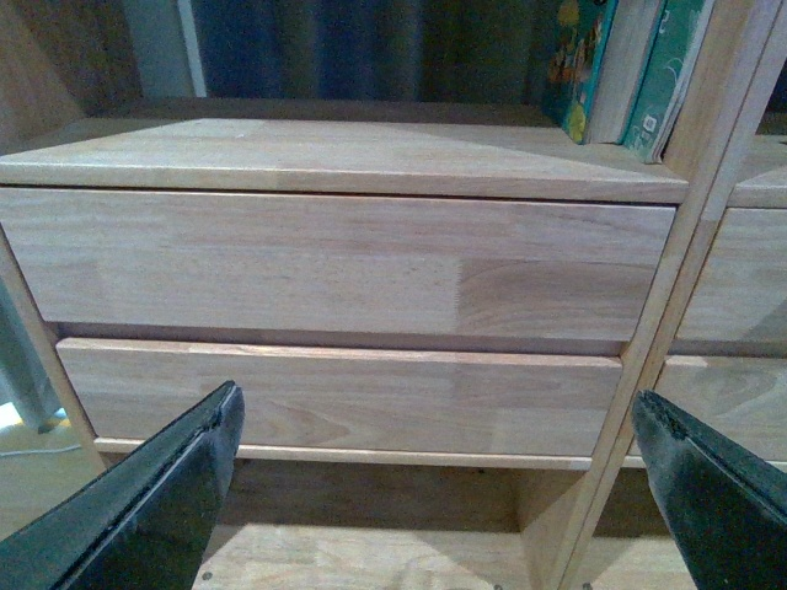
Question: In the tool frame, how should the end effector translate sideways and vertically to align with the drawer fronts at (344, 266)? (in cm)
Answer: 5.0 centimetres left, 11.5 centimetres down.

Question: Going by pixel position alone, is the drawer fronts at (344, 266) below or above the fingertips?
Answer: Above.

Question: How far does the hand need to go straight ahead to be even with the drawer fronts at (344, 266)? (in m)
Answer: ~0.302 metres.

